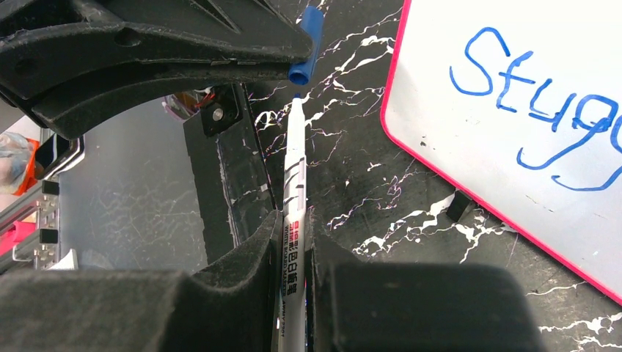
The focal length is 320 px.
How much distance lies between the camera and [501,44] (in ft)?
0.646

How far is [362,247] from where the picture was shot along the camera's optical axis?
33.7cm

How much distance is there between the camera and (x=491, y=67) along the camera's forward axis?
0.209 m

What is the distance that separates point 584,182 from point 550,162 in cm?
2.1

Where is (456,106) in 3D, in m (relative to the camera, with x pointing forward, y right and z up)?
(0.244, 0.112, 0.056)

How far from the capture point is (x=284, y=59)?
147 mm

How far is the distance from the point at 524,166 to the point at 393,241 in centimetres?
14.0

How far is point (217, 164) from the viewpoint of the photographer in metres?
0.464

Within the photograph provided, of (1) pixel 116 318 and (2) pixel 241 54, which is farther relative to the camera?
(2) pixel 241 54

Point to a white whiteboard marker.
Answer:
(295, 191)

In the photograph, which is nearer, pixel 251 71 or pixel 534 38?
pixel 251 71

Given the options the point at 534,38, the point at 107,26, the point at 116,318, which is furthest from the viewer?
the point at 534,38

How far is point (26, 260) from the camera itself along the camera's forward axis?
2.111 ft

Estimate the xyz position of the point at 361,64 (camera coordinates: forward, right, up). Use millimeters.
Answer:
(386, 60, 139)

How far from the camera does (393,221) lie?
32.8 centimetres

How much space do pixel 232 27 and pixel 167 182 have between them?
425 mm

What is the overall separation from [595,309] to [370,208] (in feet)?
0.643

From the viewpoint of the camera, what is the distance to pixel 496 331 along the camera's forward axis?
1.21 inches
